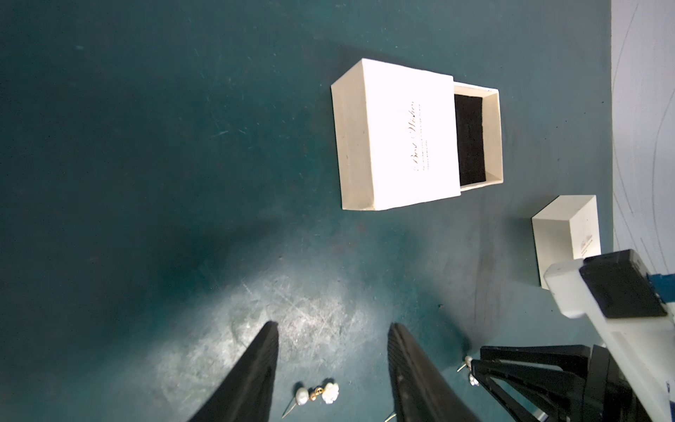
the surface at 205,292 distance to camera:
12.1 cm
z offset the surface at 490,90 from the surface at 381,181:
6.1 cm
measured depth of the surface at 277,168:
13.8 cm
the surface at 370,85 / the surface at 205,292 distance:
13.3 cm
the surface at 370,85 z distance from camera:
12.7 cm
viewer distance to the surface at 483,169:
20.2 cm
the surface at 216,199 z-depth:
12.3 cm
